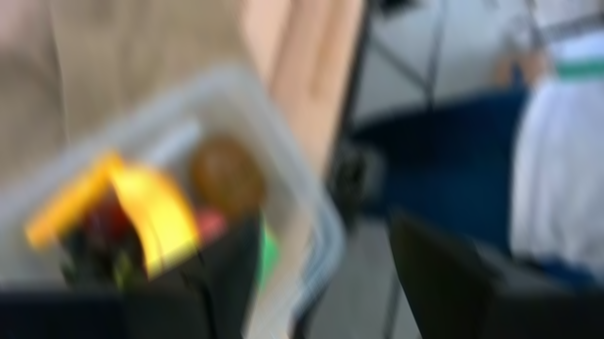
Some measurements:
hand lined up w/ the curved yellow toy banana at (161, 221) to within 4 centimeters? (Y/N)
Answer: N
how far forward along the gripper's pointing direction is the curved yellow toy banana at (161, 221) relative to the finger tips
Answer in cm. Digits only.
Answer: 5.1
